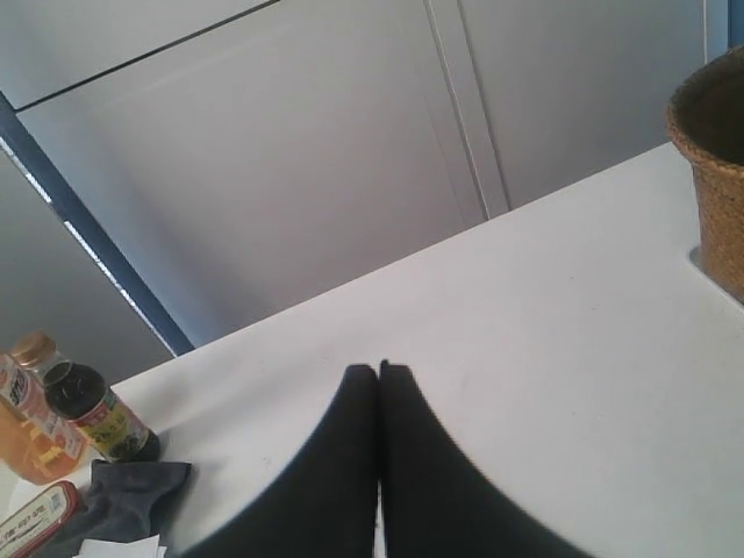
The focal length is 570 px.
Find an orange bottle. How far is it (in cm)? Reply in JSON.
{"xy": [42, 448], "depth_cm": 79.4}
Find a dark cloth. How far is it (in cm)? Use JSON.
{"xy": [124, 491], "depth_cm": 72.1}
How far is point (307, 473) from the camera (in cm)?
7.7
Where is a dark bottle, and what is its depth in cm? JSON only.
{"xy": [78, 394], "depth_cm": 70.3}
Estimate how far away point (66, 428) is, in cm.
82.2
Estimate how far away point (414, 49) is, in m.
1.239
